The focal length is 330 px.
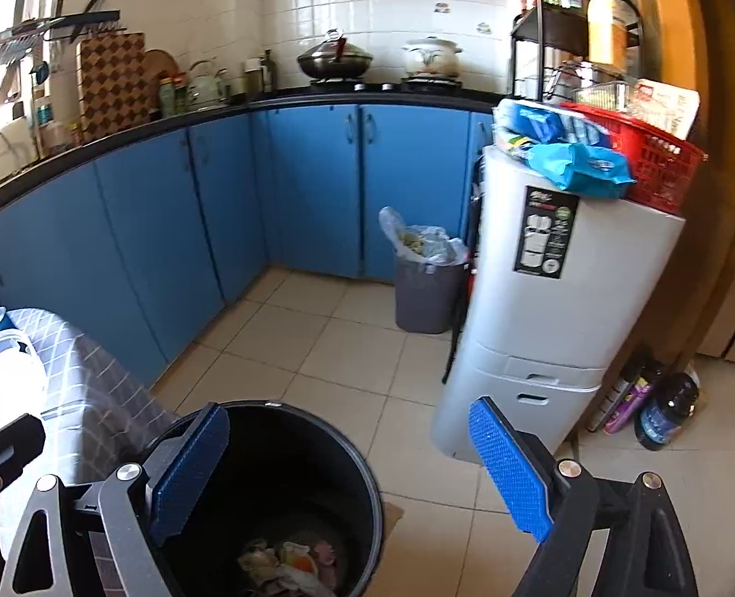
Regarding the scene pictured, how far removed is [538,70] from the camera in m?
0.449

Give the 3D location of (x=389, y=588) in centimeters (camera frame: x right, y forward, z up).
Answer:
(5.9, 49.4, -60.7)

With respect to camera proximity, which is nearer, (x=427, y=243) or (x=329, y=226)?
(x=427, y=243)

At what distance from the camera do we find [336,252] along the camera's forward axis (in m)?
1.368

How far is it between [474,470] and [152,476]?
0.854 metres

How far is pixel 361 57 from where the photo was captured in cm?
109.9

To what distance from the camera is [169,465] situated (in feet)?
0.221

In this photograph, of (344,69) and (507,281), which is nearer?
(507,281)

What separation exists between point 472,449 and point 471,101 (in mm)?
1039

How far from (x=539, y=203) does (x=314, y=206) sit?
1014 millimetres

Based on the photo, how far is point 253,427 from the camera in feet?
0.950

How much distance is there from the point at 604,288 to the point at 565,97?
1.224 ft

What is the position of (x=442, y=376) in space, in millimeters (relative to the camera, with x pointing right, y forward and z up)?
(241, 1012, -246)

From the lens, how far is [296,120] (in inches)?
42.59

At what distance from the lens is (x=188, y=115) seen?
81.6cm

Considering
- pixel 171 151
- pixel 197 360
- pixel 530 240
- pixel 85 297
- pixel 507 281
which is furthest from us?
pixel 197 360

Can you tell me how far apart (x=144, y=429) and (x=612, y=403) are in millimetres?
1005

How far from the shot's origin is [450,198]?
1.119 m

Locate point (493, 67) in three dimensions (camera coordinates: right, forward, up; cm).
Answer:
(61.0, 119.5, 109.2)

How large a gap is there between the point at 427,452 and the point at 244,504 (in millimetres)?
556

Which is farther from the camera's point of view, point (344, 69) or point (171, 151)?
point (344, 69)

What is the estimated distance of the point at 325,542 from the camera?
13.92 inches

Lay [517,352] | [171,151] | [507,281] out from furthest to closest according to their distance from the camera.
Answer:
[171,151] → [517,352] → [507,281]
